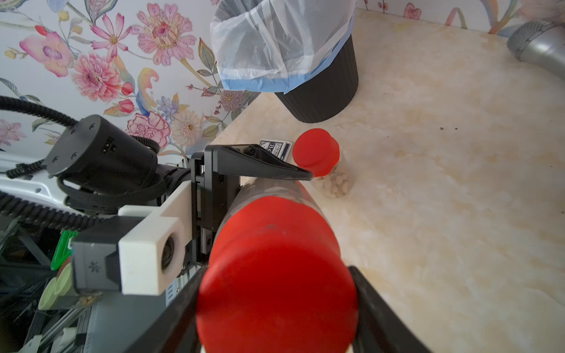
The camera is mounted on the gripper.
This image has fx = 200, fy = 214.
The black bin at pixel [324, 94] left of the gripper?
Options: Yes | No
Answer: No
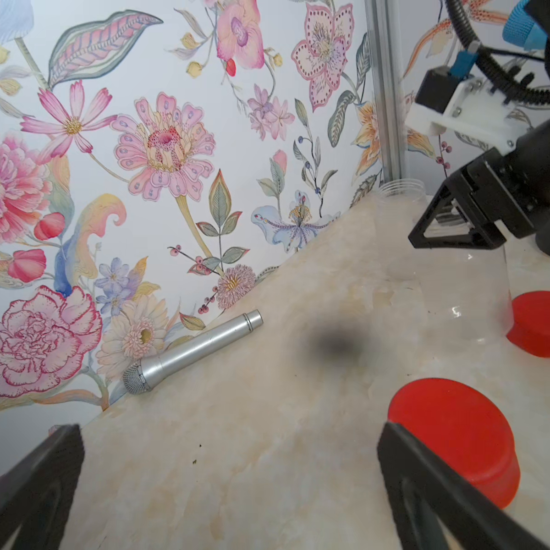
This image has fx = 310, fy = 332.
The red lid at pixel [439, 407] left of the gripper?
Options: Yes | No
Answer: No
